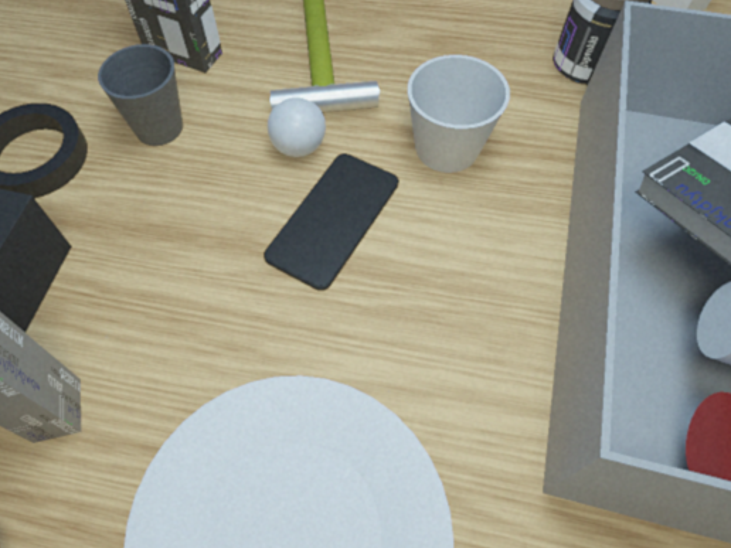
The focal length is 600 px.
Question: Depth-wise, the jar at pixel column 599, row 12 or the point at column 36, row 14: which comes first?
A: the point at column 36, row 14 B: the jar at pixel column 599, row 12
Answer: B

Question: Check whether the distance from the camera to the point at column 527, row 507 exceeds 0.8 m.
A: No B: Yes
Answer: A

Question: What's the 3D distance the point at column 346, row 102 to the cup at pixel column 140, row 77?
A: 0.11 m B: 0.21 m C: 0.40 m
Answer: B

Question: What depth would a depth sensor at the camera report for the cup at pixel column 140, row 77?
A: 1.27 m B: 0.59 m
Answer: B

Question: Estimate the true distance between the jar at pixel column 599, row 12 and the point at column 325, row 283.
A: 0.15 m B: 0.24 m C: 0.36 m D: 0.56 m
Answer: C

Question: Using depth, how far is the ball at pixel column 296, row 126 from the point at column 527, row 507?
A: 0.95 m B: 0.59 m C: 0.37 m D: 0.23 m
Answer: C

